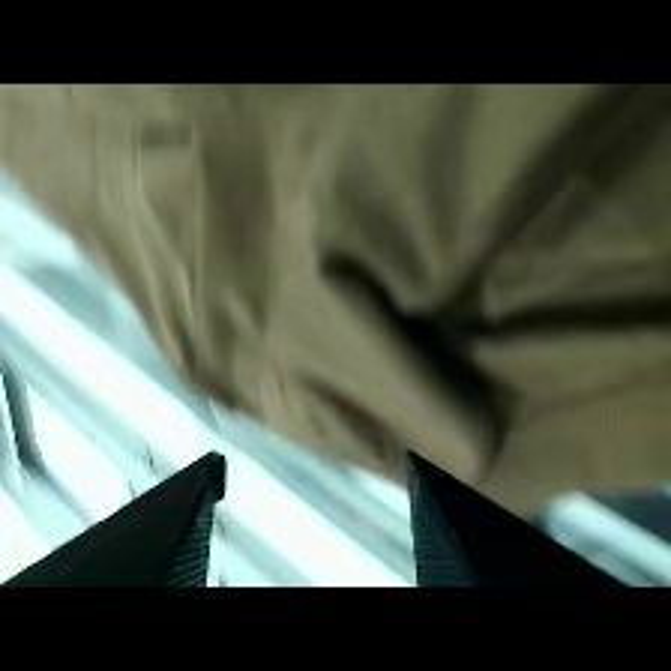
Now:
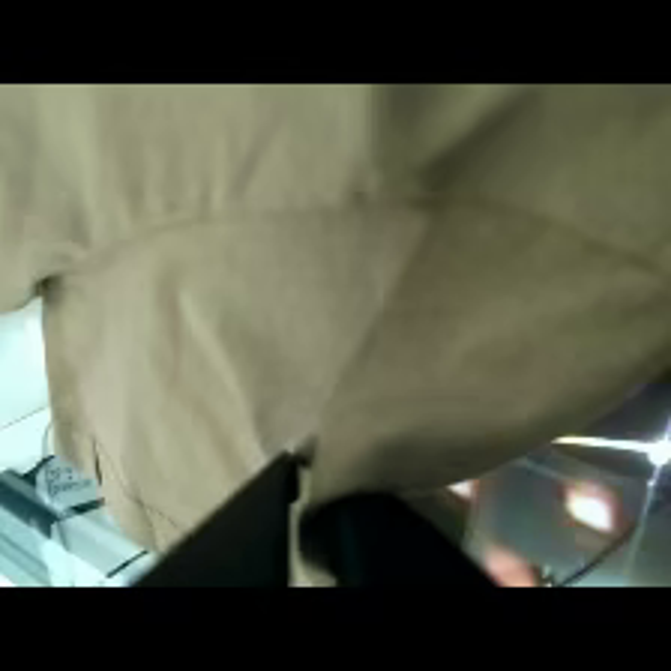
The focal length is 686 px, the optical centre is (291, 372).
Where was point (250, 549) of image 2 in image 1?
on the gripper
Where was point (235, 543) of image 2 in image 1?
on the gripper
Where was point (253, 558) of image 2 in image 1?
on the gripper
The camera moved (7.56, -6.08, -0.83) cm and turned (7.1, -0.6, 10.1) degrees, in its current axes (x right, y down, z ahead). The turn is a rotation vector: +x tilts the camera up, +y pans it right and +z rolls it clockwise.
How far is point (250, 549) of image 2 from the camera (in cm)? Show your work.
Same point in image 1: it moves with the camera, so can't triangulate
Estimated depth: about 11.3 cm
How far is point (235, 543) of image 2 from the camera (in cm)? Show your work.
Same point in image 1: it moves with the camera, so can't triangulate
Estimated depth: about 11.5 cm
